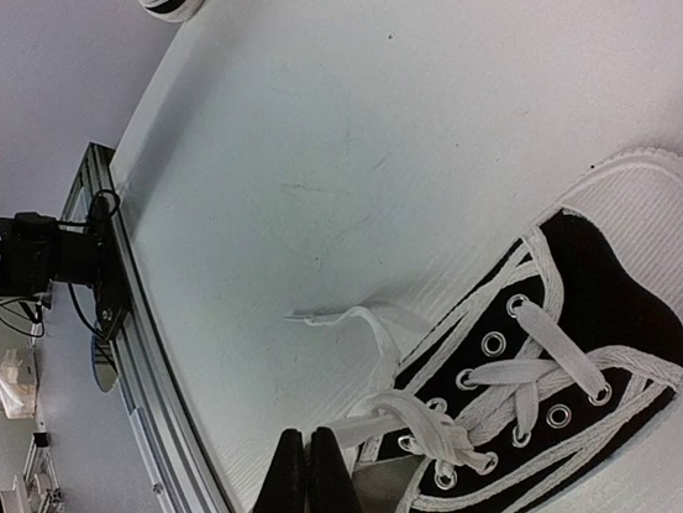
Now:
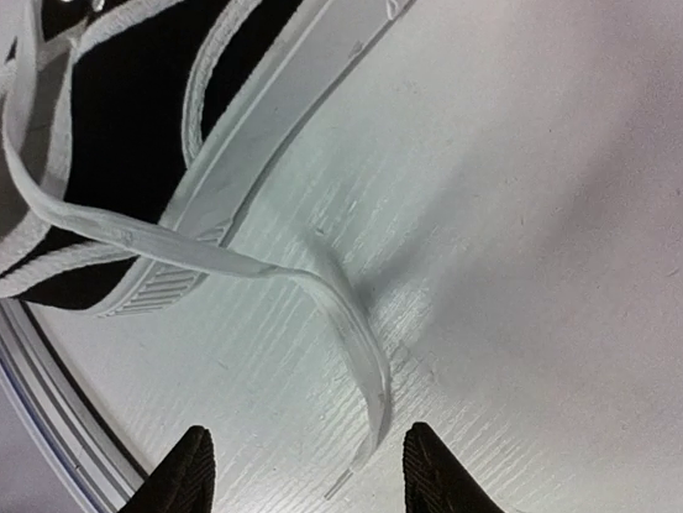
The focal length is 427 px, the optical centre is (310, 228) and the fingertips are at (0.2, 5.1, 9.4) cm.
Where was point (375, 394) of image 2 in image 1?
out of view
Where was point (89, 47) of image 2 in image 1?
[431, 510]
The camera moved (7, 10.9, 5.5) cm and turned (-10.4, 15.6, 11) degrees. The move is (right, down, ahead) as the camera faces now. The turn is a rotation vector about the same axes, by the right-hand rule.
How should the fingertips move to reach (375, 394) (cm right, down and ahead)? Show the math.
In image 1: out of view, so can't triangulate
Estimated depth ≈ 13.6 cm
Right of the camera ≈ 2.2 cm
Down from the camera ≈ 5.6 cm
Offset = (right, down, depth) - fingertips = (2.2, 5.6, 13.6) - (0.2, 5.1, 9.4) = (2.0, 0.5, 4.2) cm
Between the fingers? no
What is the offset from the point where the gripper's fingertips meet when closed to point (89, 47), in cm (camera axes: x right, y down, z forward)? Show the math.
In image 1: (431, 510)
Lens distortion: too large to triangulate
Estimated depth ≈ 8.6 cm
Right of the camera ≈ -5.2 cm
Down from the camera ≈ -4.3 cm
Offset = (right, down, depth) - fingertips = (-5.2, -4.3, 8.6) - (0.2, 5.1, 9.4) = (-5.4, -9.4, -0.8) cm
Between the fingers? no
